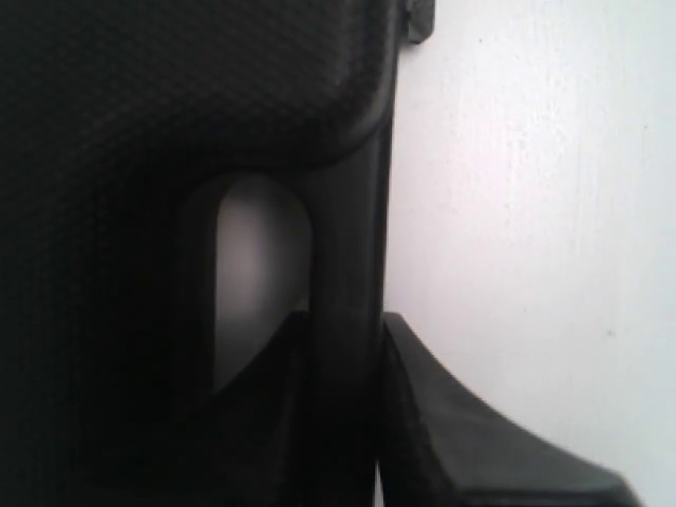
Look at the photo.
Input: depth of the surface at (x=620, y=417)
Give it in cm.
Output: 13.5
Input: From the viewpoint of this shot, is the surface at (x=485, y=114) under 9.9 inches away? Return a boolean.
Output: true
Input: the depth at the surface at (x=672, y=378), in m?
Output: 0.133
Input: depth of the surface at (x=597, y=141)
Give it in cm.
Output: 12.8
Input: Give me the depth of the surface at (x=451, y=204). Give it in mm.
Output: 131
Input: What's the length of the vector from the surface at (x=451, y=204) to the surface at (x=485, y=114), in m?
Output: 0.023
